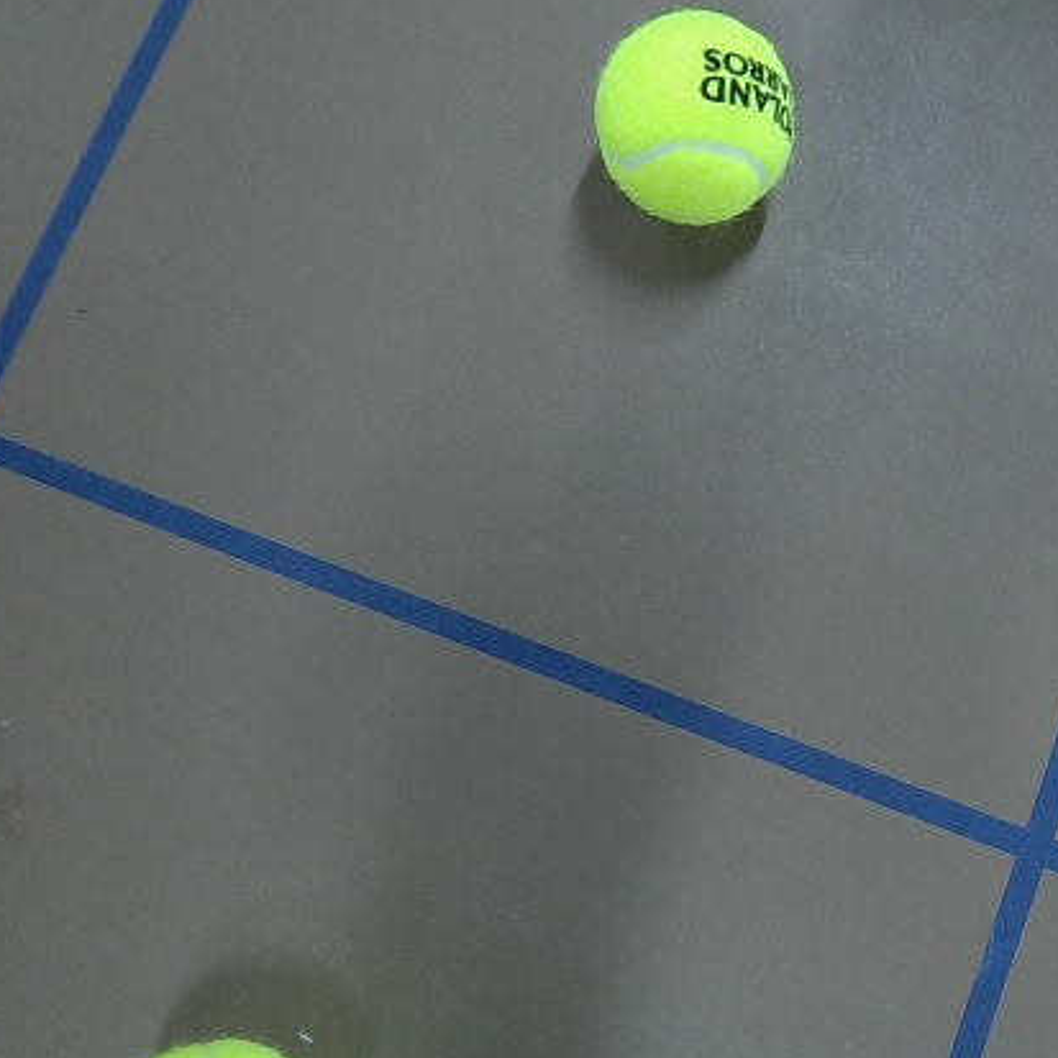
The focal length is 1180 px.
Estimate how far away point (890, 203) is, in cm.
43.6
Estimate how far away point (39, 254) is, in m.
0.425
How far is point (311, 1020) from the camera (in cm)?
39.0
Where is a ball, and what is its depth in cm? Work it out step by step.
Location: (692, 103)
Endpoints: (694, 11), (694, 224)
Size in pixels = 224 - 11 = 213 px
Real size ≈ 6.6 cm
Distance from the camera = focal length * real size / size in pixels = 1180 * 6.6 / 213 = 36.6 cm
